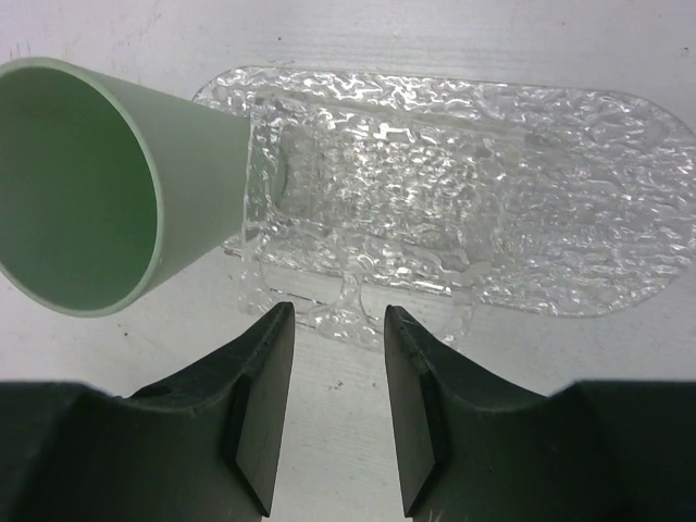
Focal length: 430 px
distant one of the spot at (665, 476), the tray at (511, 208) = the tray at (511, 208)
depth order the spot at (611, 110) vs the spot at (163, 385) - farther = the spot at (611, 110)
dist the spot at (611, 110) to the tray at (511, 208) = 64 millimeters
depth of the spot at (373, 357) = 278 millimeters
